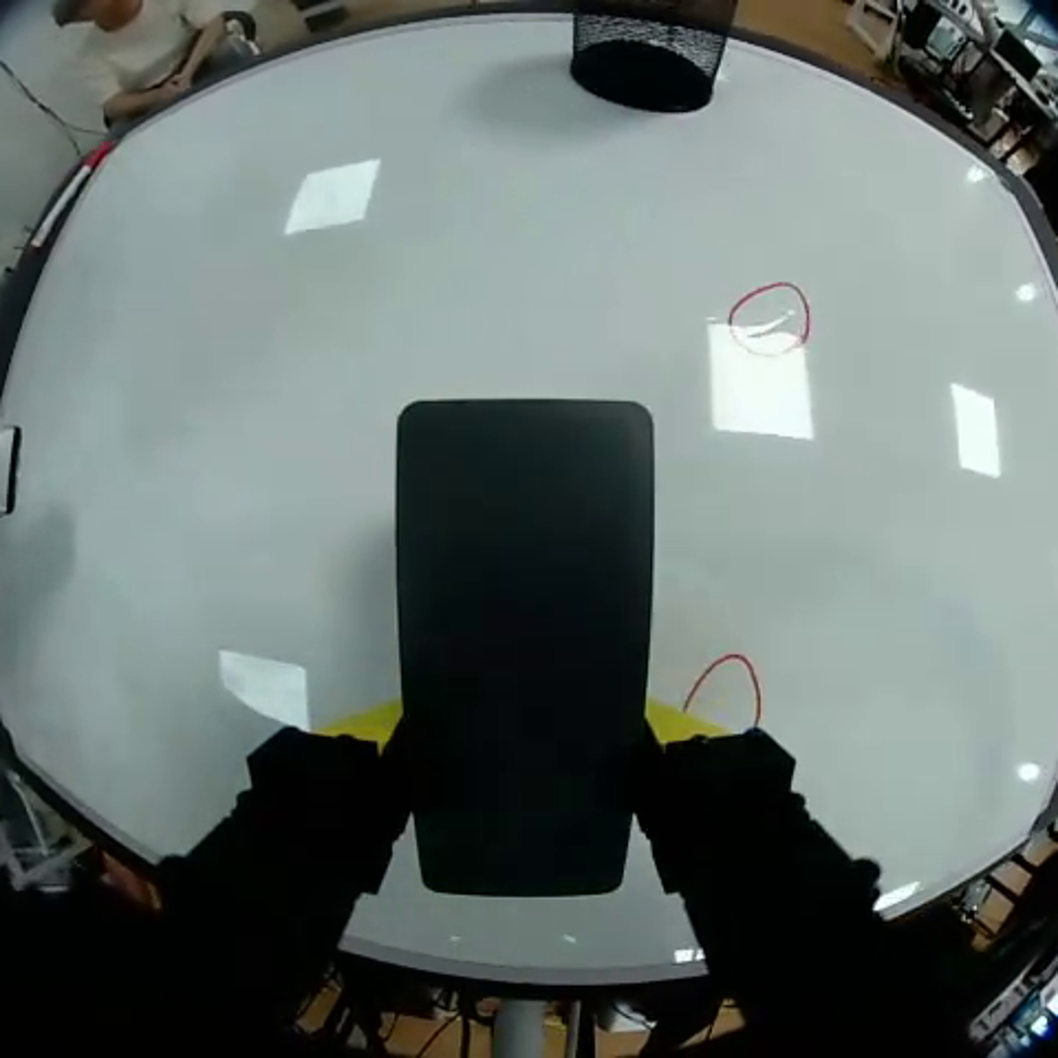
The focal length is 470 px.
(1) How wide must the gripper open to fit around the eraser at (523, 618)? Answer in a sentence.
Solution: The eraser at (523, 618) measures 5 cm across.
(2) What's the distance from my viewpoint to the eraser at (523, 618)? Answer in a sentence.
Solution: From where the picture was taken, the eraser at (523, 618) is about 9 cm away.
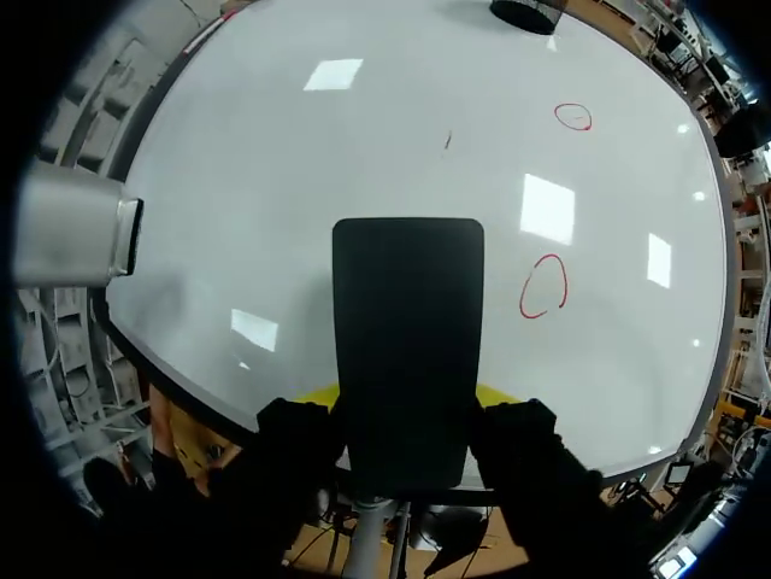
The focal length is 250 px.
(3) How wide must the gripper open to fit around the dark eraser at (408, 344)? Answer in a sentence.
Solution: The dark eraser at (408, 344) measures 5 cm across.
(4) What's the distance from my viewpoint to the dark eraser at (408, 344)? Answer in a sentence.
Solution: From where the picture was taken, the dark eraser at (408, 344) is about 8 cm away.
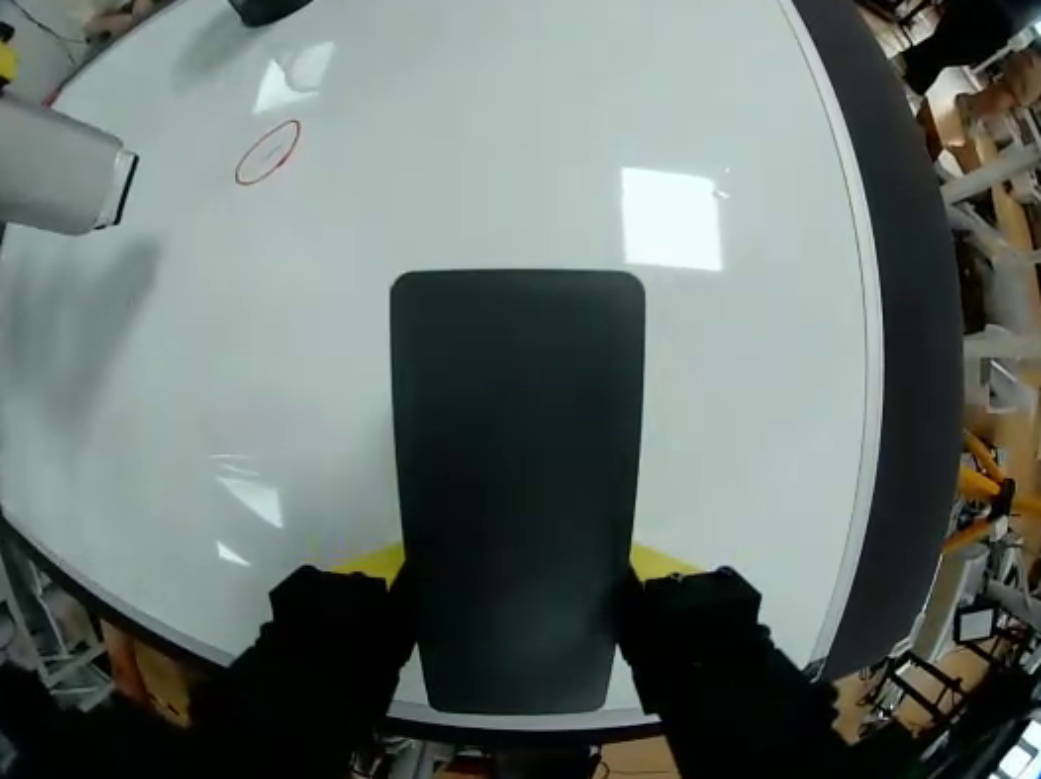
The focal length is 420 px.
(5) What's the distance from my viewpoint to the red circle at (264, 155)? Answer in a sentence.
Solution: From where the picture was taken, the red circle at (264, 155) is about 17 cm away.
